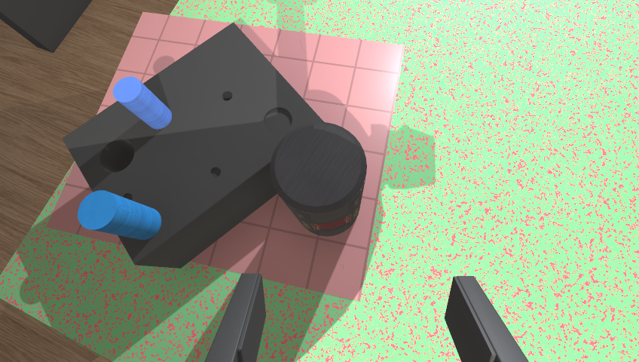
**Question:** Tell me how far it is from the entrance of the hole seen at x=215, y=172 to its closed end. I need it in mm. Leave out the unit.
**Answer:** 4

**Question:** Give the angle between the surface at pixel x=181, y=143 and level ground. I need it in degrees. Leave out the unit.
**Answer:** 0

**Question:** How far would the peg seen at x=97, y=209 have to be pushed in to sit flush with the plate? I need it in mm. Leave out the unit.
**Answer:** 54

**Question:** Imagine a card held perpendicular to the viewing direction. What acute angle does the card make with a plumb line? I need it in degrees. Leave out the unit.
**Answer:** 72

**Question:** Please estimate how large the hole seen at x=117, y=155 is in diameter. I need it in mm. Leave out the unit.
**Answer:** 31

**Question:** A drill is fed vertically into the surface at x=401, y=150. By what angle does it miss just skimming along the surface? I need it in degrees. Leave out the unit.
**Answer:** 90

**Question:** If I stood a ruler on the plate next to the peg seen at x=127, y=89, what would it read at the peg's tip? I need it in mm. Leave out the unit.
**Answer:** 46

